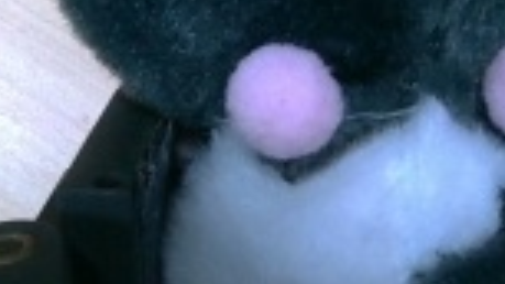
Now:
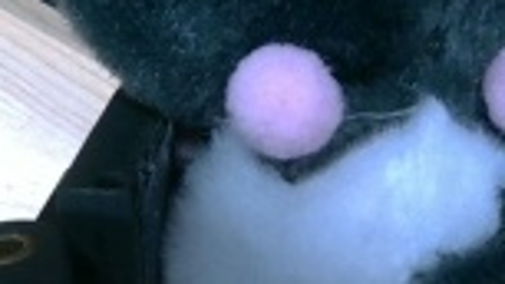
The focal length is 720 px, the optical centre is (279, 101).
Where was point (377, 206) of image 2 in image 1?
moved
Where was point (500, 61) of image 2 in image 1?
moved
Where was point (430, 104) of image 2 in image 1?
moved
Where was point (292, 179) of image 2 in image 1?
moved
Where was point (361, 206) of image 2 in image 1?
moved
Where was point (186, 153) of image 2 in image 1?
on the gripper
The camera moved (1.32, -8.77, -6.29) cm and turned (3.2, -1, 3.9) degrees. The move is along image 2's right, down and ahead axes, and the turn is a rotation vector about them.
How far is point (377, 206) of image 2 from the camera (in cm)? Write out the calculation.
In image 1: it moved, so can't triangulate
Estimated depth ≈ 7.0 cm
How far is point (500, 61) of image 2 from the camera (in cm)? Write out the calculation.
In image 1: it moved, so can't triangulate
Estimated depth ≈ 6.8 cm
